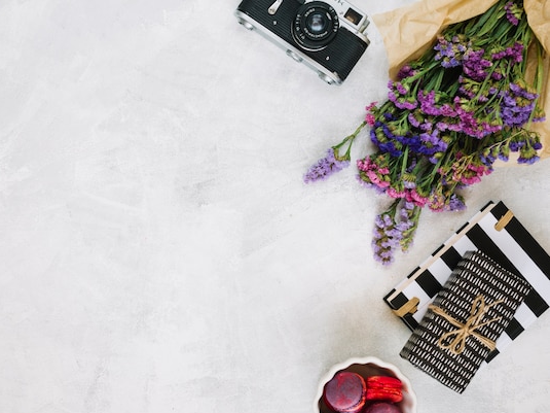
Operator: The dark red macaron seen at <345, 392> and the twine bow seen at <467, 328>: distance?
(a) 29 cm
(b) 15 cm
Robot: (b) 15 cm
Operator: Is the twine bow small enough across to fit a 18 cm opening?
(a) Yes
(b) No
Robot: (a) Yes
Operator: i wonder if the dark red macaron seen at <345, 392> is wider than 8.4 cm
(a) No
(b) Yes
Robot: (a) No
